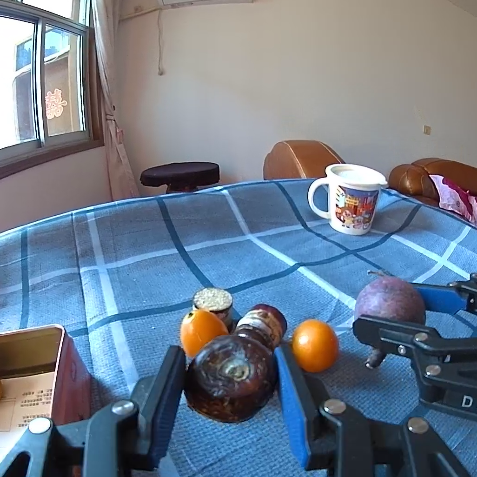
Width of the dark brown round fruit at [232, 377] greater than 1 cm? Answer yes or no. yes
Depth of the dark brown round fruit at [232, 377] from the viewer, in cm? In this image, the depth of the dark brown round fruit at [232, 377] is roughly 10.5 cm.
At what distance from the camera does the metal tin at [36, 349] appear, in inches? From the viewpoint of this photo, the metal tin at [36, 349] is 6.9 in away.
